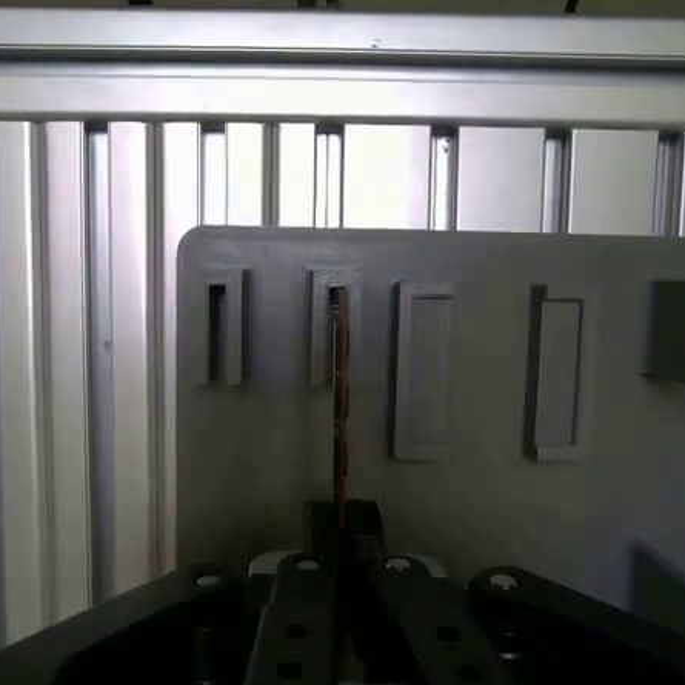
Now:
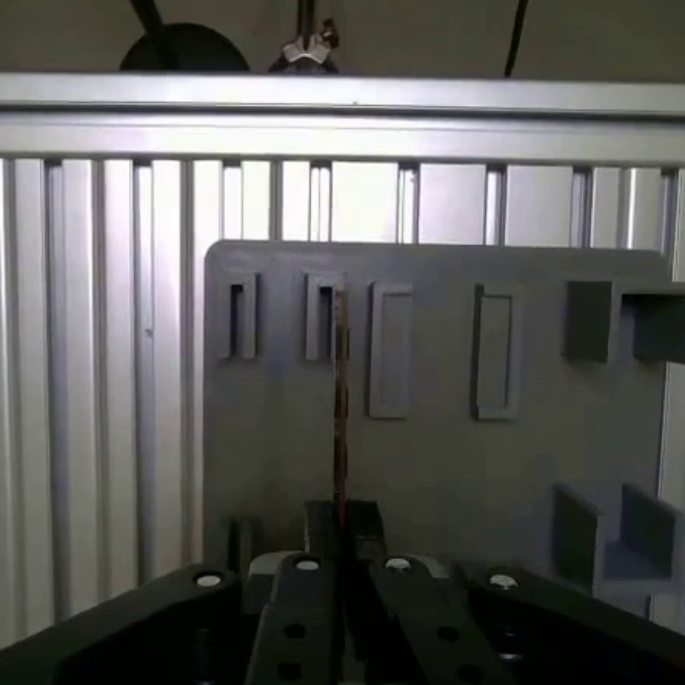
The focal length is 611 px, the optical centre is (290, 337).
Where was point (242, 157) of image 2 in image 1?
[227, 119]
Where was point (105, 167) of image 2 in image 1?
[48, 130]
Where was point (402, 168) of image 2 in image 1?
[434, 133]
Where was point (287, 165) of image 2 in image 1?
[285, 129]
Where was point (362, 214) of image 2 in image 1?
[382, 193]
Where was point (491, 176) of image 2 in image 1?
[550, 144]
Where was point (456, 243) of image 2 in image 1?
[504, 231]
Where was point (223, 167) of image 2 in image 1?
[202, 131]
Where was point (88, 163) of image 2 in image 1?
[26, 126]
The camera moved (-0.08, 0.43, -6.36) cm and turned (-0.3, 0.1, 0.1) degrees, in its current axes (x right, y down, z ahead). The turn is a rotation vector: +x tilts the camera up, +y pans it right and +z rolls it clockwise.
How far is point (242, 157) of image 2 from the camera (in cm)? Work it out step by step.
Match in image 1: (227, 119)
Lens distortion: small
With the camera's turn undone = (227, 119) rotated by (0.3, -0.1, -0.1) degrees = (225, 115)
Shift in y = 115 - 157 = -42 px
Pixels from centre = 115 - 337 = -222 px
Depth = (focal length * move down - pixels from centre * move ahead) / shift = (611 * 0.43 - (-222) * (-6.36)) / (-42) = (262.73 - 1411.92) / (-42) = -1149.19 / (-42) = 27.4 cm
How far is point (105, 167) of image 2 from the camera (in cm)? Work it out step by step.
Match in image 1: (48, 130)
Lens distortion: small
With the camera's turn undone = (48, 130) rotated by (0.3, -0.1, -0.1) degrees = (46, 127)
Shift in x = 46 - 105 = -59 px
Pixels from centre = 46 - 290 = -244 px
Depth = (focal length * move right - pixels from centre * move ahead) / shift = (611 * (-0.08) - (-244) * (-6.36)) / (-59) = (-48.88 - 1551.84) / (-59) = -1600.72 / (-59) = 27.1 cm
